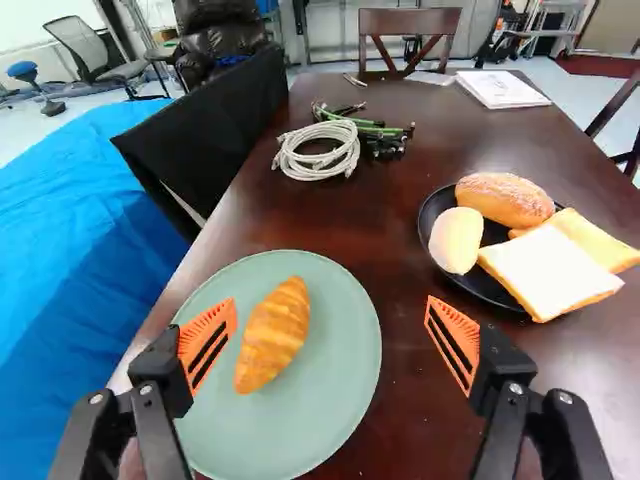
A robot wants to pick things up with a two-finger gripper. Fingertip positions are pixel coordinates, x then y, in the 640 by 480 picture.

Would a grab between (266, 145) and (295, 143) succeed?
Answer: No

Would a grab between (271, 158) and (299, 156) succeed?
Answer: Yes

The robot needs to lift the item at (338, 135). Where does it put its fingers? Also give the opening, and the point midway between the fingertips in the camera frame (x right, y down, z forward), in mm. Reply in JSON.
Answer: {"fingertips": [[272, 152], [302, 151]], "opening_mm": 70, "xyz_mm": [-98, -228, 550]}

